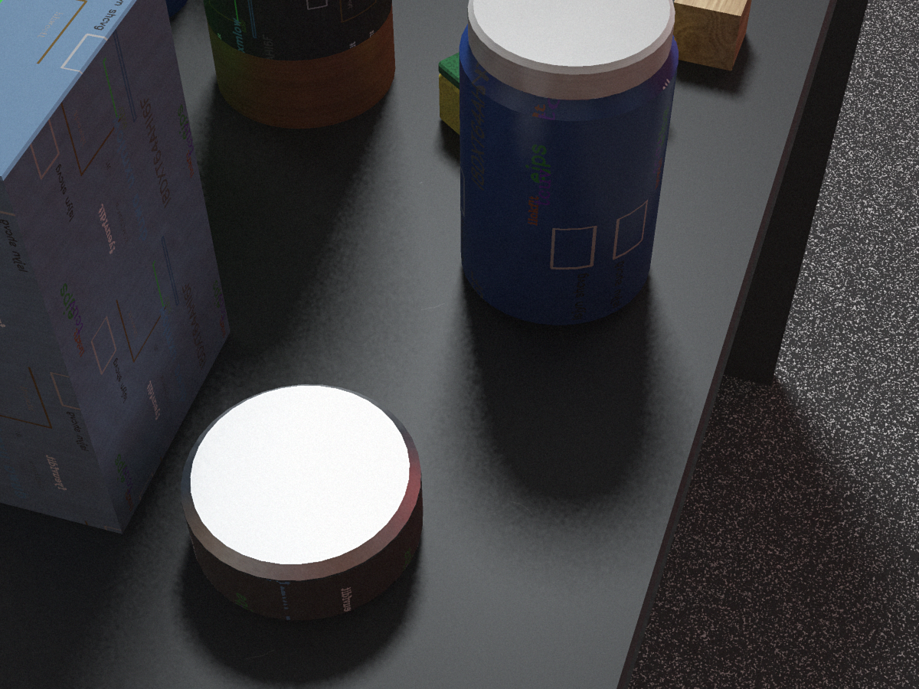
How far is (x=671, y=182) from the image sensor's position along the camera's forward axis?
648 mm

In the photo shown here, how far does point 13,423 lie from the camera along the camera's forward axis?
1.601 ft

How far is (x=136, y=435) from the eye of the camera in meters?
0.518

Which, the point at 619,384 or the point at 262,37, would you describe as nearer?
the point at 619,384

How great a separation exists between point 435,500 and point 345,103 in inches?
8.80

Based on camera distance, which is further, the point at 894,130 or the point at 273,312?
the point at 894,130

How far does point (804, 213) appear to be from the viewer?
1.439 metres

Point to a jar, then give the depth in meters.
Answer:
[563, 151], 0.513 meters

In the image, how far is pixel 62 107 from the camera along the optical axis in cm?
41.4

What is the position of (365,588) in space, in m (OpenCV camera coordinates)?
(-0.033, 0.085, 0.493)

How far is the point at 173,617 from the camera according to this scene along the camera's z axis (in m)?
0.503

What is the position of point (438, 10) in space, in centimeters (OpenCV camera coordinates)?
(-1.1, -17.3, 73.4)

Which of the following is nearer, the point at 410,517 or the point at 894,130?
the point at 410,517

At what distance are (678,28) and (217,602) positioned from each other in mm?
364

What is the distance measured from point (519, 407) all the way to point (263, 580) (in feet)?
0.443

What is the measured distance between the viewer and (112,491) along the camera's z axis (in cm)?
50.8

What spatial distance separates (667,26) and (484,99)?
7.0cm

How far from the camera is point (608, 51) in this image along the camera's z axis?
0.495 meters
